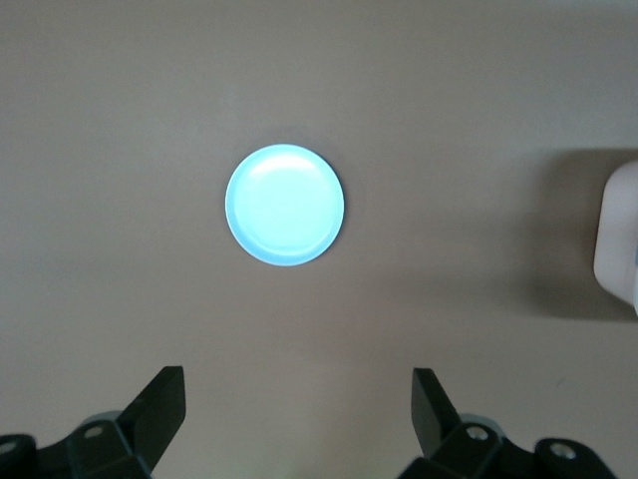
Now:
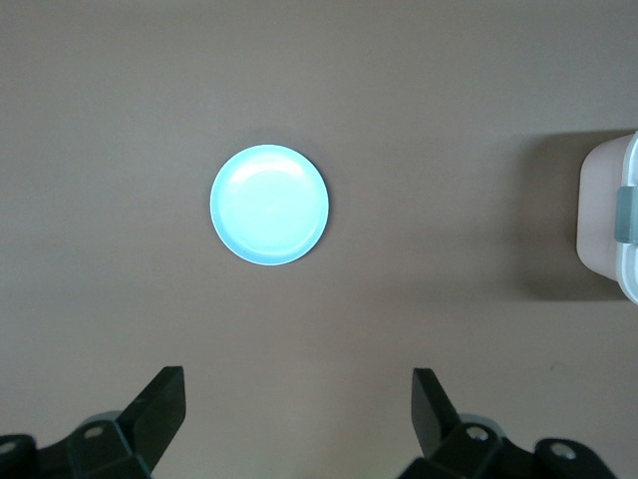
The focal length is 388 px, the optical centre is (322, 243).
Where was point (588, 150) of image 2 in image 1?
[614, 167]
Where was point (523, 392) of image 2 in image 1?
[528, 405]
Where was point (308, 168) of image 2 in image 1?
[325, 169]
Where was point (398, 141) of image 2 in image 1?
[418, 147]
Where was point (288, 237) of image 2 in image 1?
[302, 237]
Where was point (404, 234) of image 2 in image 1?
[418, 241]
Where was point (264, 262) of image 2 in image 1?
[277, 262]
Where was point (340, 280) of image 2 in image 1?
[351, 284]
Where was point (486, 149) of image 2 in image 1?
[508, 160]
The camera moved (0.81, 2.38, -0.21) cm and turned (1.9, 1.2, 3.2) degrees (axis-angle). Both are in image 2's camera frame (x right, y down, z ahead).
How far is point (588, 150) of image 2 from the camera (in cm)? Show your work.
In image 1: (614, 167)
Lens distortion: small
With the camera's turn undone = (614, 167) rotated by (-1.9, -1.2, -3.2) degrees = (595, 166)
Parallax in y = 166 - 150 = 16 px
Pixels from centre = 166 - 243 = -77 px
Depth = (focal length · move down - pixels from centre · move ahead) / parallax = (388 · 2.38 - (-77) · (-0.21)) / 16 = (923.44 - 16.17) / 16 = 907.27 / 16 = 56.7 cm
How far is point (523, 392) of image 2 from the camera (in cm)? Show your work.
In image 1: (528, 405)
Lens distortion: small
With the camera's turn undone = (528, 405) rotated by (-1.9, -1.2, -3.2) degrees = (530, 407)
Parallax in y = 407 - 392 = 15 px
Pixels from centre = 407 - 243 = 164 px
Depth = (focal length · move down - pixels from centre · move ahead) / parallax = (388 · 2.38 - 164 · (-0.21)) / 15 = (923.44 - (-34.44)) / 15 = 957.88 / 15 = 63.9 cm
